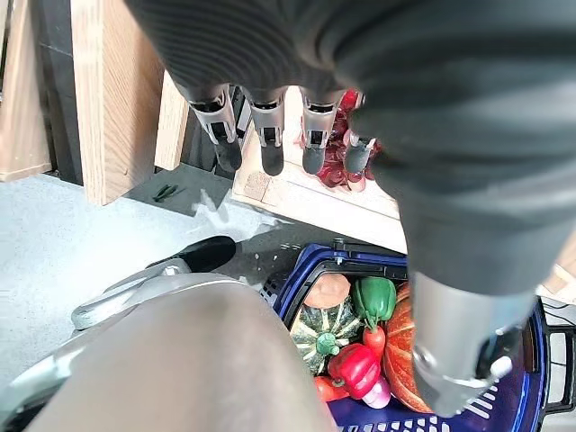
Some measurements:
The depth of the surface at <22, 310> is 59.9 cm.
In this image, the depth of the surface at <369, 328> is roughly 52.9 cm.
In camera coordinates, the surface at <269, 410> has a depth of 11.5 cm.
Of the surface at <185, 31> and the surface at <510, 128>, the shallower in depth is the surface at <510, 128>.
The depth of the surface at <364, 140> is 13.3 cm.
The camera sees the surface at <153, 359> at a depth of 14.5 cm.
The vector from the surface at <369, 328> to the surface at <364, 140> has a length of 46.7 cm.
